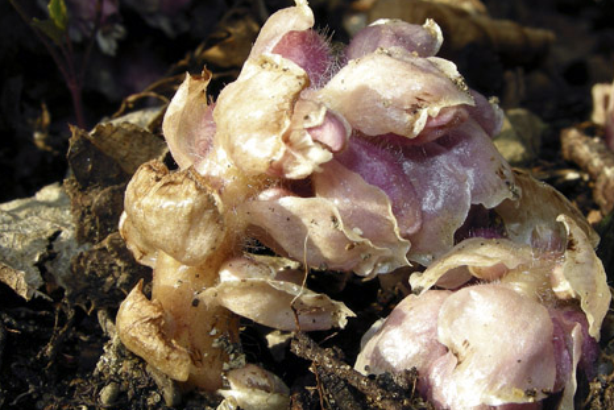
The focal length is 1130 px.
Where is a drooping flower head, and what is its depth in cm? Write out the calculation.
Position in the image: (500, 334)
Edge pixels: (360, 371), (605, 284)
Apparent size = √((605 - 360)² + (371 - 284)²) = 260 px
Real size ≈ 3.7 cm
Depth = focal length × real size / apparent size = 1130 × 3.7 / 260 = 16.1 cm
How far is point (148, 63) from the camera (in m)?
0.230
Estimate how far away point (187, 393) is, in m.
0.173
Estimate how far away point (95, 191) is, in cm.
18.7
